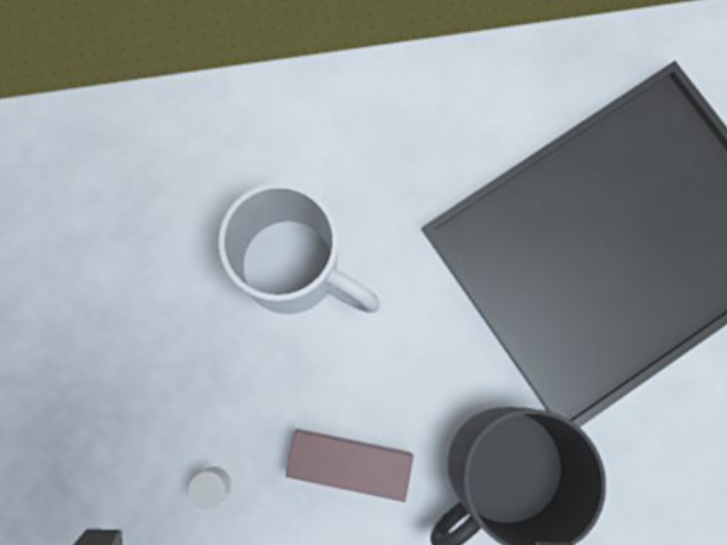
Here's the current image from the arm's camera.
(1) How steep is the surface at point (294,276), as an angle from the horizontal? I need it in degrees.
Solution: 0°
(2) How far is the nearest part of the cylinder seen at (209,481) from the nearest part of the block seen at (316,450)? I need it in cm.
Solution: 4.0 cm
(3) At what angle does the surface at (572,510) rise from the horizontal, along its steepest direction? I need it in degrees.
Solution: 89°
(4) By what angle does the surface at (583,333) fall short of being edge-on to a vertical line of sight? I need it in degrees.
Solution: 90°
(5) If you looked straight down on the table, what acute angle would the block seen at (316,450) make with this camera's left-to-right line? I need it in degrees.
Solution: 11°
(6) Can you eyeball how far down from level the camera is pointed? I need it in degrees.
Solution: 82°
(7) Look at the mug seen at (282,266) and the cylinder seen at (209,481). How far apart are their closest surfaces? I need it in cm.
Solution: 11.5 cm
